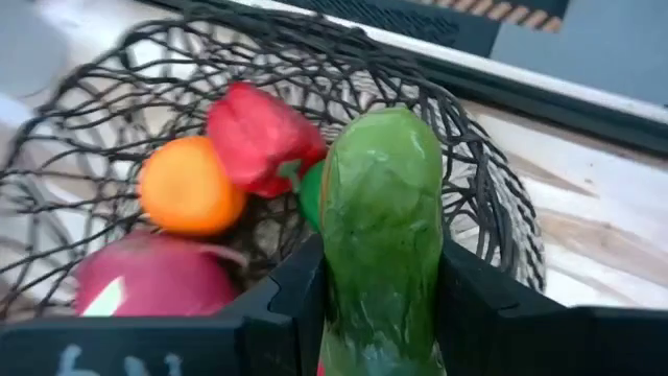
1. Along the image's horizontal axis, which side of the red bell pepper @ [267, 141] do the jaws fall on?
right
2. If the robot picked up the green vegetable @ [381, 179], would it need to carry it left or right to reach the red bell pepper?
left
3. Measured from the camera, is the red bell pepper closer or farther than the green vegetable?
farther
